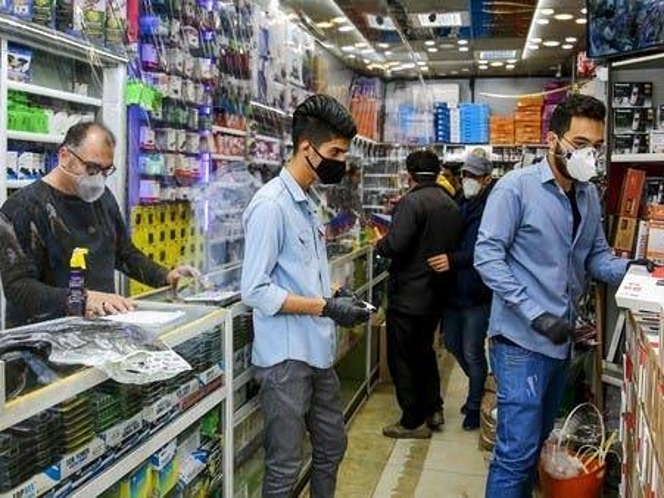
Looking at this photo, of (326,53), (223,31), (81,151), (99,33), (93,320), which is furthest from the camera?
(326,53)

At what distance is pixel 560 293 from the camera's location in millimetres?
2519

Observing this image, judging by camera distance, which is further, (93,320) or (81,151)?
(81,151)

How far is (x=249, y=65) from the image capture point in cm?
526

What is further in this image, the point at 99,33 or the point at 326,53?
the point at 326,53

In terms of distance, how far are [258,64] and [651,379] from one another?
4227mm

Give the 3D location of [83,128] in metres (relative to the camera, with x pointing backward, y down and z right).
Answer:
(-2.58, -0.45, -0.92)

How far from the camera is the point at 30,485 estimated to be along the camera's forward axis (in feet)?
4.44

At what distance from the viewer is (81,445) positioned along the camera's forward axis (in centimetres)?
155

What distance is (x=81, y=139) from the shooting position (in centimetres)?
258

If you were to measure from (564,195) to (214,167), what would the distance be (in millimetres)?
2914

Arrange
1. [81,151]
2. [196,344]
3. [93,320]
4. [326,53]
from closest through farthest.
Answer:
[93,320], [196,344], [81,151], [326,53]

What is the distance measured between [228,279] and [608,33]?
86.2 inches

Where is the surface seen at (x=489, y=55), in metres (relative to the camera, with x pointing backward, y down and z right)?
(-8.97, -2.53, 2.06)

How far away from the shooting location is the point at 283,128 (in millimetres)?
5896

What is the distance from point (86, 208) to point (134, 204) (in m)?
1.42

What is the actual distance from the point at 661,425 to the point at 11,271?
205 centimetres

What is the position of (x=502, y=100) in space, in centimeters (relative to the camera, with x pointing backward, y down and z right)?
(-1096, -236, 273)

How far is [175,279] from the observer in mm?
2614

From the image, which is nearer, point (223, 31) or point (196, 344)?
point (196, 344)

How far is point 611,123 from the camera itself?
3431 millimetres

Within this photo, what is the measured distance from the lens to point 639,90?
11.2 ft

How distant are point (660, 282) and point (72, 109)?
125 inches
